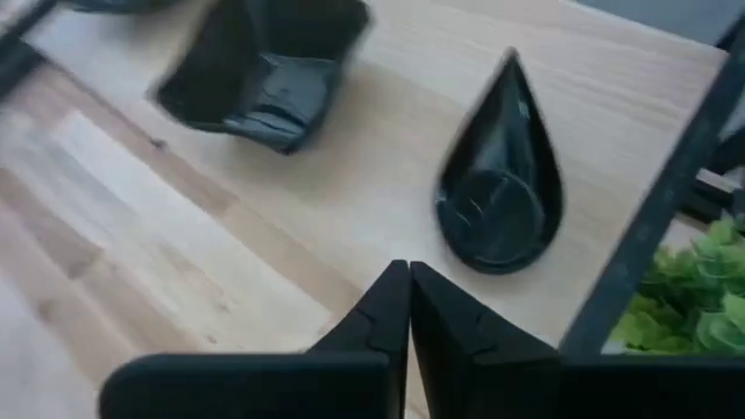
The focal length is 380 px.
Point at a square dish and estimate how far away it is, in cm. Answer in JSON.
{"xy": [262, 63], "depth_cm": 21.8}
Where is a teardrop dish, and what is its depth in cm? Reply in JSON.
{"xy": [499, 192], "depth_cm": 15.6}
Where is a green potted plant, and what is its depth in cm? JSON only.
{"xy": [687, 292], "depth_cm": 18.6}
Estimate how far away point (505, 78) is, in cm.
16.5
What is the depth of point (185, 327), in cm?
33.8
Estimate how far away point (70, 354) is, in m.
0.35
